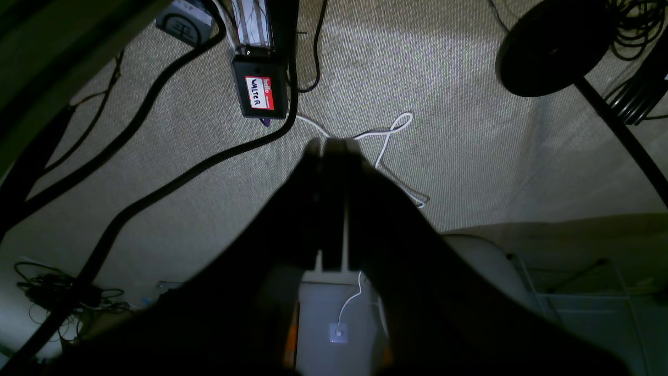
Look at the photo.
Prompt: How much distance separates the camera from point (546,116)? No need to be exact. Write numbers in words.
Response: seventy-one centimetres

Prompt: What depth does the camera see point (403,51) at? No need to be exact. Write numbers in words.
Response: sixty centimetres

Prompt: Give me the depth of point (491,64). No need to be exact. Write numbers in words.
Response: sixty-two centimetres

